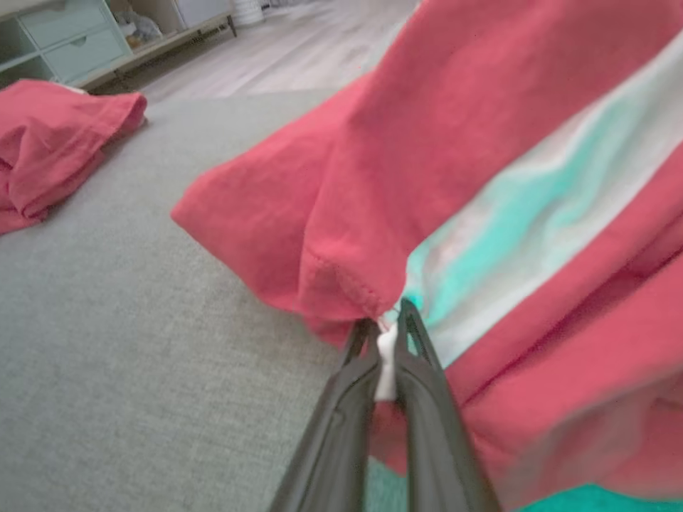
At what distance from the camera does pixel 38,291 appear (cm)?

~19.4 centimetres.

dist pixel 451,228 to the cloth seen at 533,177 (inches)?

~1.0 inches.

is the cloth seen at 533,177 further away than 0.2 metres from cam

Nope.

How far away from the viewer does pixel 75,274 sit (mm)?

~194 millimetres.

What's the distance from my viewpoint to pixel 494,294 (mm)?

~92 millimetres.

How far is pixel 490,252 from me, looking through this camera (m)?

~0.092 metres.

